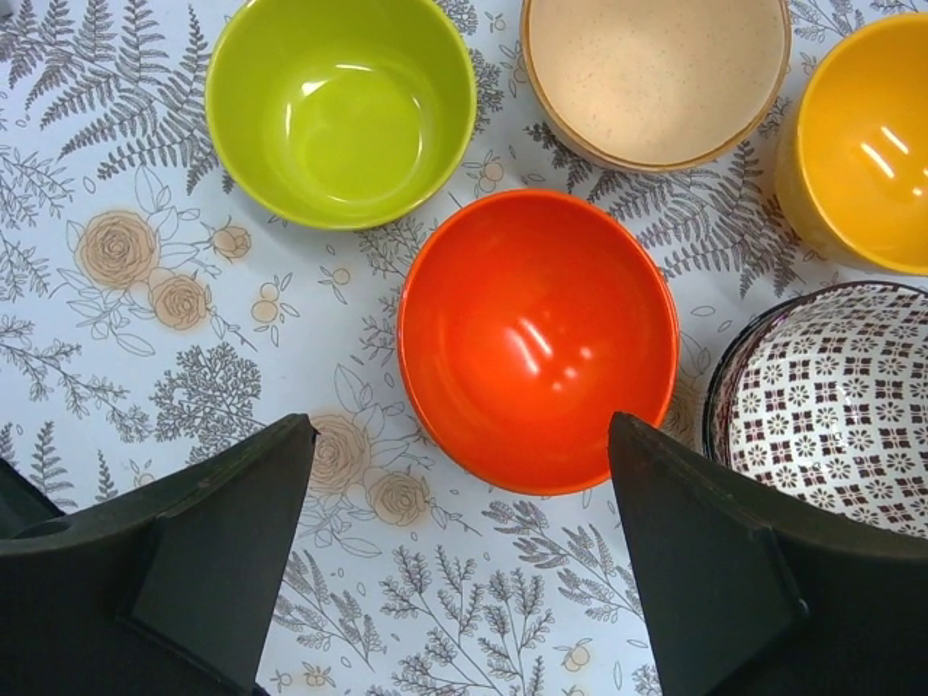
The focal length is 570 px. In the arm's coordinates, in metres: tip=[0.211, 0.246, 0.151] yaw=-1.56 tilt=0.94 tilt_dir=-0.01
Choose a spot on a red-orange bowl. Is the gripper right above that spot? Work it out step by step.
Red-orange bowl: at (540, 329)
Where the gripper would land: (458, 418)
Gap right in the picture ≈ 0.035 m
Gap up in the picture ≈ 0.037 m
Picture right, in the arm's axes = (cos(yaw), sin(yaw)) = (cos(-1.56), sin(-1.56)) = (0.011, -1.000)
Picture up, in the arm's axes = (-sin(yaw), cos(yaw)) = (1.000, 0.011)
Move = gap right · picture right + gap up · picture up = 0.035 · (0.011, -1.000) + 0.037 · (1.000, 0.011) = (0.037, -0.035) m
Goal = tip + move = (0.211, 0.246) + (0.037, -0.035) = (0.248, 0.211) m
Distance to move = √(0.037² + (-0.035)²) = 0.051 m
Lined up (within 0.02 m)? 0.051 ≥ 0.02, so no
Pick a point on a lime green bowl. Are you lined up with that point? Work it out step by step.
Lime green bowl: at (342, 100)
Where the gripper would land: (458, 418)
Gap right in the picture ≈ -0.056 m
Gap up in the picture ≈ 0.153 m
Picture right, in the arm's axes = (cos(yaw), sin(yaw)) = (cos(-1.56), sin(-1.56)) = (0.011, -1.000)
Picture up, in the arm's axes = (-sin(yaw), cos(yaw)) = (1.000, 0.011)
Move = gap right · picture right + gap up · picture up = -0.056 · (0.011, -1.000) + 0.153 · (1.000, 0.011) = (0.152, 0.058) m
Goal = tip + move = (0.211, 0.246) + (0.152, 0.058) = (0.363, 0.304) m
Distance to move = √(0.152² + 0.058²) = 0.163 m
Lined up (within 0.02 m)? 0.163 ≥ 0.02, so no
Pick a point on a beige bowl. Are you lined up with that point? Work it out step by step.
Beige bowl: at (653, 86)
Where the gripper would land: (458, 418)
Gap right in the picture ≈ 0.098 m
Gap up in the picture ≈ 0.161 m
Picture right, in the arm's axes = (cos(yaw), sin(yaw)) = (cos(-1.56), sin(-1.56)) = (0.011, -1.000)
Picture up, in the arm's axes = (-sin(yaw), cos(yaw)) = (1.000, 0.011)
Move = gap right · picture right + gap up · picture up = 0.098 · (0.011, -1.000) + 0.161 · (1.000, 0.011) = (0.162, -0.096) m
Goal = tip + move = (0.211, 0.246) + (0.162, -0.096) = (0.373, 0.150) m
Distance to move = √(0.162² + (-0.096)²) = 0.188 m
Lined up (within 0.02 m)? 0.188 ≥ 0.02, so no
